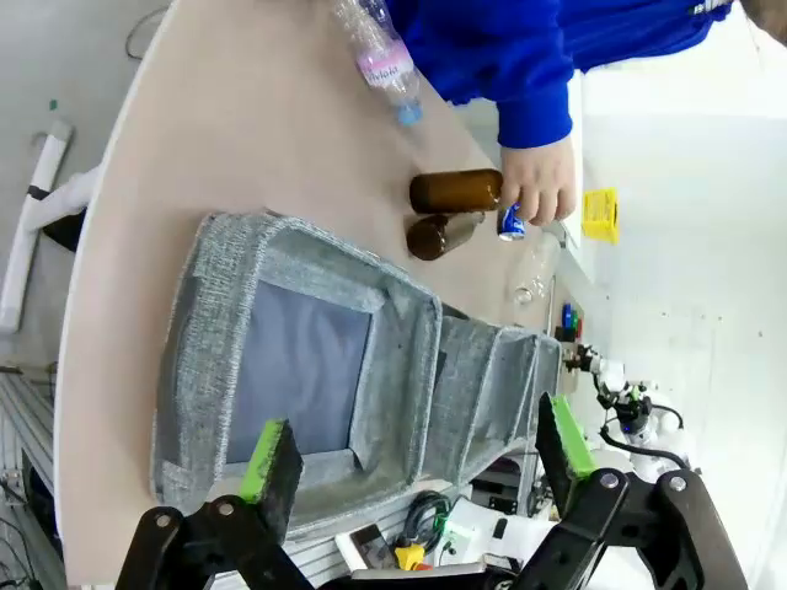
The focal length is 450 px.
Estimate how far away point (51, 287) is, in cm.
85.6
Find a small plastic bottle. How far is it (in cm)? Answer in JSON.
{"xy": [386, 66], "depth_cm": 43.0}
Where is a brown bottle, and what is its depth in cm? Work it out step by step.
Pixel: (465, 191)
Opposite edges: (455, 172), (457, 211)
Size in the image = sqrt((457 - 455)^2 + (211 - 172)^2) = 39 px
True size: about 4.9 cm
Distance = focal length * true size / size in the image = 450 * 4.9 / 39 = 56.5 cm
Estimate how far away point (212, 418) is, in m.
0.246
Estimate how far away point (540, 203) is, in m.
0.479
